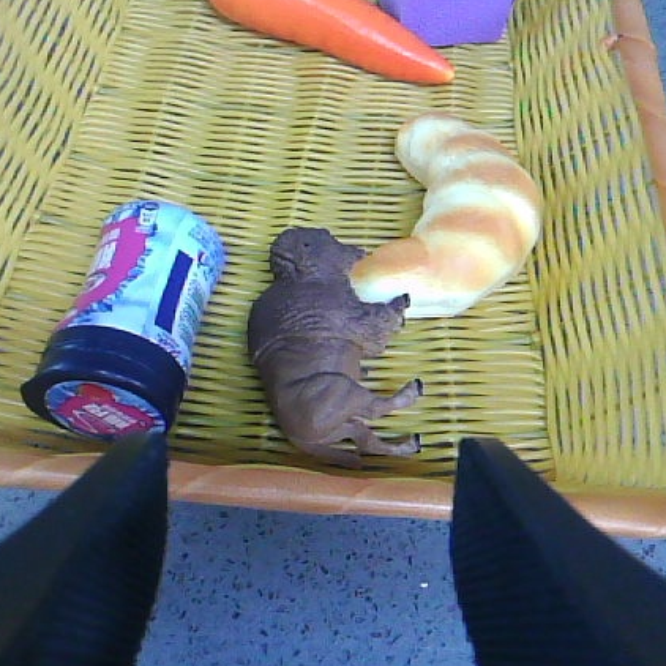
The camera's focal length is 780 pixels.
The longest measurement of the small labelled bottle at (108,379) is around 8.8 cm.
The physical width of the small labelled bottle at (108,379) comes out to 4.1 cm.
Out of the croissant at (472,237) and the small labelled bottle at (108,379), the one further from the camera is the croissant.
